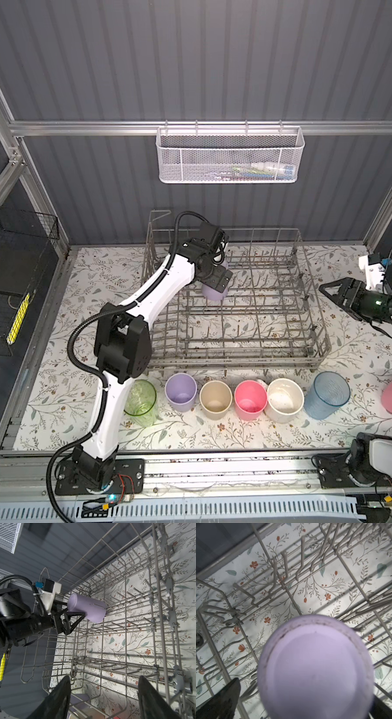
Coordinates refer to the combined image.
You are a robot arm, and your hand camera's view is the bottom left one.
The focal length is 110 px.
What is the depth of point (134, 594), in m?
0.406
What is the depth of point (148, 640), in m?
0.334
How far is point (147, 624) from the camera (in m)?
0.346
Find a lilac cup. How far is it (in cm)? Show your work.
Pixel: (88, 608)
Edges: (68, 600), (105, 614)
Apparent span = √((105 - 68)² + (614 - 600)²) = 40 px
True span ≈ 14.5 cm
Depth = focal length · true span / apparent span = 110 · 14.5 / 40 = 39.9 cm
